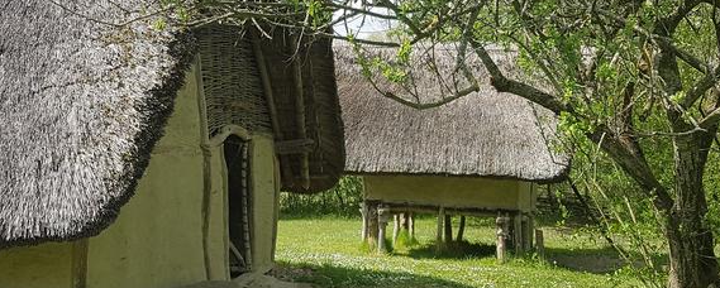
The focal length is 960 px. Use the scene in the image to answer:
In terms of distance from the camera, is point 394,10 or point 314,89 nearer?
point 394,10

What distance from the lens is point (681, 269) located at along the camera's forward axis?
7.79m

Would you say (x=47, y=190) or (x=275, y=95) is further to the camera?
(x=275, y=95)

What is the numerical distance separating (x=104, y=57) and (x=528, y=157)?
9.65m

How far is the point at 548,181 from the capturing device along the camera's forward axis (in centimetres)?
1554

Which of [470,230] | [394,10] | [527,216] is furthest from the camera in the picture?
[470,230]

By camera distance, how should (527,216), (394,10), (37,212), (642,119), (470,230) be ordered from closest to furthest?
(394,10)
(37,212)
(642,119)
(527,216)
(470,230)

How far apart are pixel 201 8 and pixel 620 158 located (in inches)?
128

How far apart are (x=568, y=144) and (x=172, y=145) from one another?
347 cm

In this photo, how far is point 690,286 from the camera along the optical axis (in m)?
7.84

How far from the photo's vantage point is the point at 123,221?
25.7ft

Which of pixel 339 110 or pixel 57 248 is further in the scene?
pixel 339 110

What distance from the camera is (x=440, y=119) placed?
55.0 ft

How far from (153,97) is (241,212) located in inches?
153

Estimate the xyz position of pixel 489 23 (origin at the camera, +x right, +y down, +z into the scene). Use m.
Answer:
(0.75, -0.71, 5.75)

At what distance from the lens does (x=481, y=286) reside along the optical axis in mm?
12934

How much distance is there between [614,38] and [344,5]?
70.8 inches

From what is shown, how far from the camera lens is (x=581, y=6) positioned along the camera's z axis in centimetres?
625

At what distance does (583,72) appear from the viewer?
7.17 m

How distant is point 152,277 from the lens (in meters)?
8.35

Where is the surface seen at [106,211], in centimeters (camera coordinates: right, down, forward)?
(-173, 46, 650)

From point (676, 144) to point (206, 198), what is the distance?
439cm

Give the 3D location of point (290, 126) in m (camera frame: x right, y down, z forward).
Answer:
(-0.82, -0.20, 11.35)
